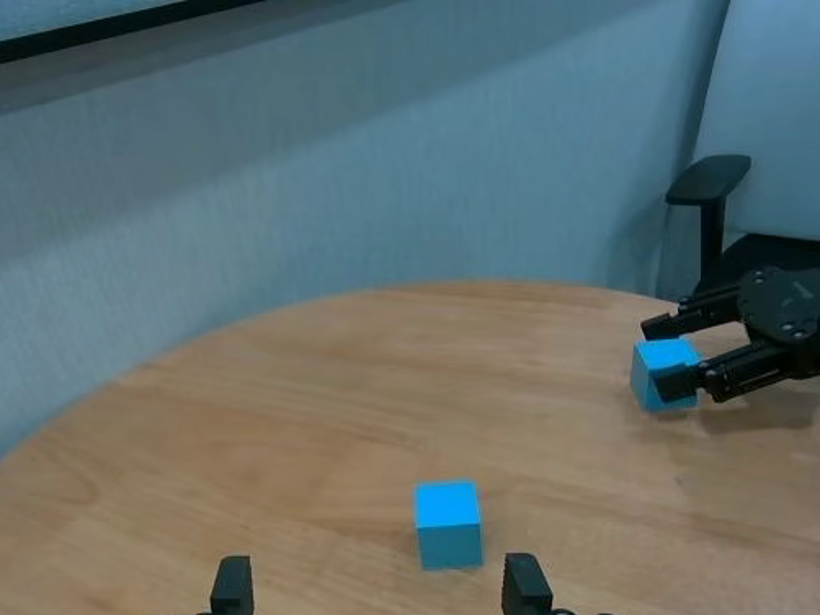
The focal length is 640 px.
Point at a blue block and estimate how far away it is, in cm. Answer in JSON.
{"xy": [448, 504], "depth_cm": 30.9}
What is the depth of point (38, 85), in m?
0.431
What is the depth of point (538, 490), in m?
0.347
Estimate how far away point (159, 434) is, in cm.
45.6
